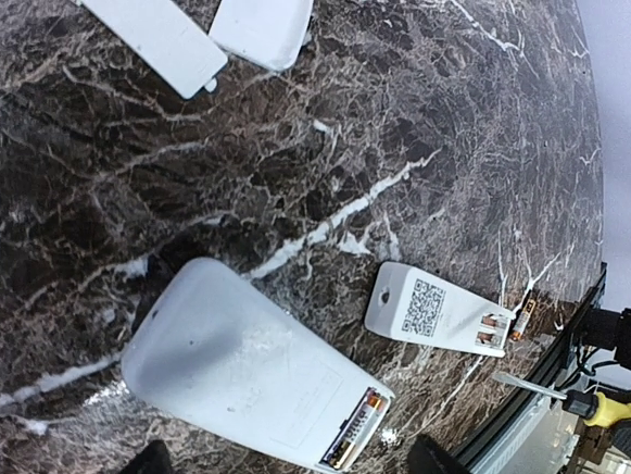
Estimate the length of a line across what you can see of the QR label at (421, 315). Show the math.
Actual size ≈ 2.5 cm
Opposite edges: (416, 334), (431, 285)
Size in pixels = √((431 − 416)² + (334 − 285)²) = 51 px
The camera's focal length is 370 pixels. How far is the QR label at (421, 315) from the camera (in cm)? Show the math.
Depth = focal length × actual size / size in pixels = 370 × 2.5 / 51 = 18.1 cm
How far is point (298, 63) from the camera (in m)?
0.14
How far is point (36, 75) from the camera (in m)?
0.09
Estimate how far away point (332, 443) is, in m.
0.16
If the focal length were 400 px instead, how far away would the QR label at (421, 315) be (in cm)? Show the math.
Depth = focal length × actual size / size in pixels = 400 × 2.5 / 51 = 19.6 cm
